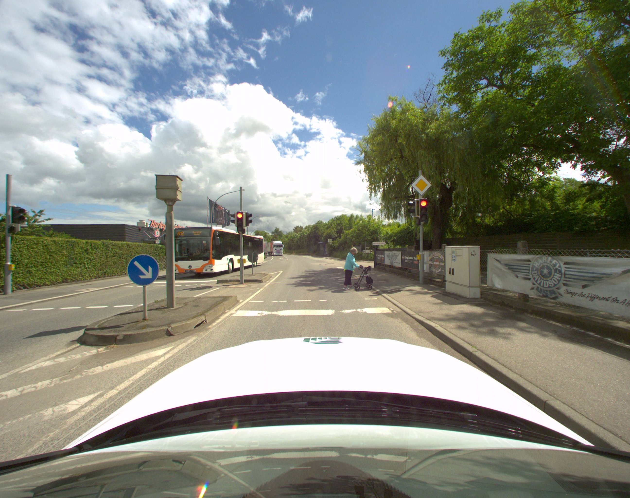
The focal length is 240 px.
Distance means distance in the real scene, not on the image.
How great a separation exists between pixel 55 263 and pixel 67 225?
21.0m

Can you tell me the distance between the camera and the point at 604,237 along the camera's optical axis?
11.6 meters

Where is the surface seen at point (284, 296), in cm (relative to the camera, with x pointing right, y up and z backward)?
(-111, -155, -757)

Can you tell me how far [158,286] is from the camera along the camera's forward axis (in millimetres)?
10368

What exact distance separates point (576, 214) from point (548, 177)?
5.83m

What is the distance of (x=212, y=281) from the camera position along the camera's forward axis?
470 inches

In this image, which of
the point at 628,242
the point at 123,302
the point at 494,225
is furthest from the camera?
the point at 494,225

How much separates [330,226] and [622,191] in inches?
1631

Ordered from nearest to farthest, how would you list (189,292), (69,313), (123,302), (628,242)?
1. (69,313)
2. (123,302)
3. (189,292)
4. (628,242)

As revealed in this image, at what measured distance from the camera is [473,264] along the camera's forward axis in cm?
617

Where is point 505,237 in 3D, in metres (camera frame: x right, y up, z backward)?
(12.65, 0.69, -16.06)

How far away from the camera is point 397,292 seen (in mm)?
7467

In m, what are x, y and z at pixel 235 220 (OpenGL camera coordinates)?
(-3.67, 1.18, -10.29)

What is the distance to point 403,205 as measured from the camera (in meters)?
18.2

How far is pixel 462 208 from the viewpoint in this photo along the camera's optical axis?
57.2ft

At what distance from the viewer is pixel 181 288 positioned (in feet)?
31.5

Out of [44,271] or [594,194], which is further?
[594,194]

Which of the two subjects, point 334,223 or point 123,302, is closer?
point 123,302

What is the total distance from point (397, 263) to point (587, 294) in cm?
882

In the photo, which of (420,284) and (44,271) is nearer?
(420,284)

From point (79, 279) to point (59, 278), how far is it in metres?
0.95

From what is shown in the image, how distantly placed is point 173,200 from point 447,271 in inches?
301

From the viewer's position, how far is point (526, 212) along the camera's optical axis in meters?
19.0
